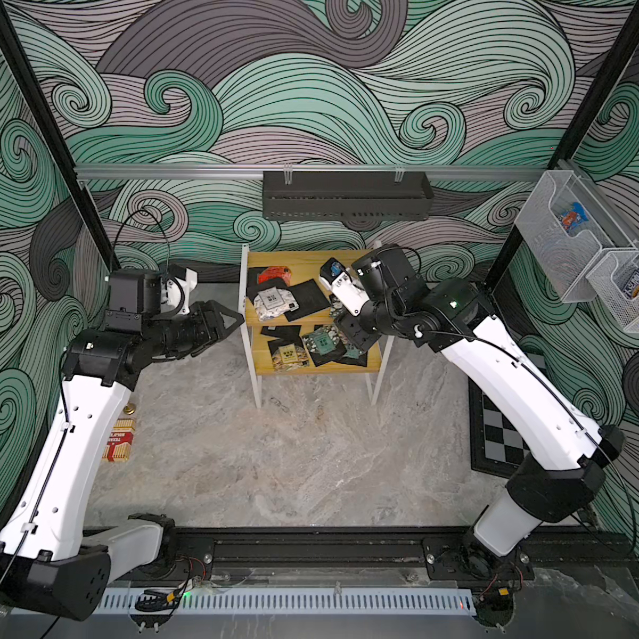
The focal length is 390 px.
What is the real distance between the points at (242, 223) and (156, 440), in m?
0.624
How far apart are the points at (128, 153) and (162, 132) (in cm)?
10.8
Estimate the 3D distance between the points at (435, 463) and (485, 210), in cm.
69.5
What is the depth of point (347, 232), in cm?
115.0
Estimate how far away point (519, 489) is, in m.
0.473
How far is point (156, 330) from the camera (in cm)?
54.8
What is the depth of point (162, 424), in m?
0.936
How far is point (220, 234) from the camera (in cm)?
114.8
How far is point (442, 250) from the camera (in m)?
1.189
